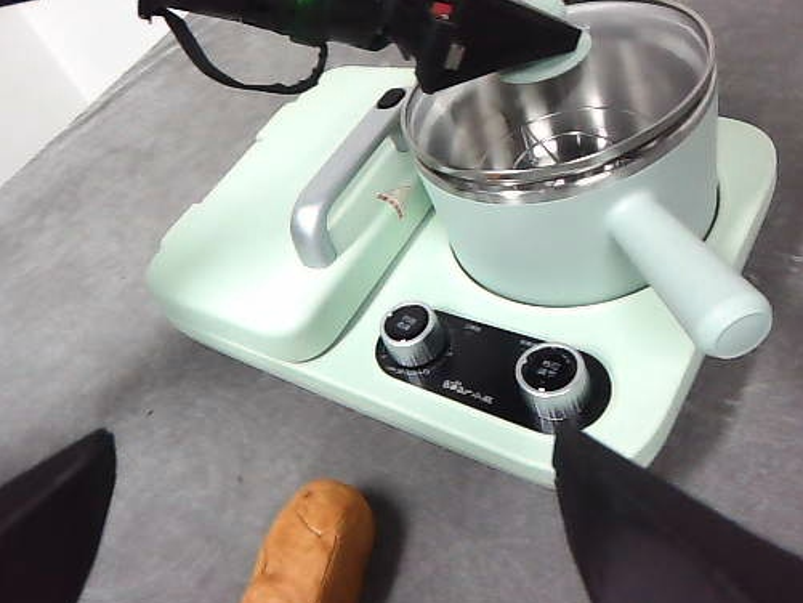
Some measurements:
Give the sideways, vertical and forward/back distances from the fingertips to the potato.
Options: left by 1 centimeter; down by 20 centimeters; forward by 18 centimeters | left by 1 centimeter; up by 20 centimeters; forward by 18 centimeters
left by 1 centimeter; down by 20 centimeters; forward by 18 centimeters
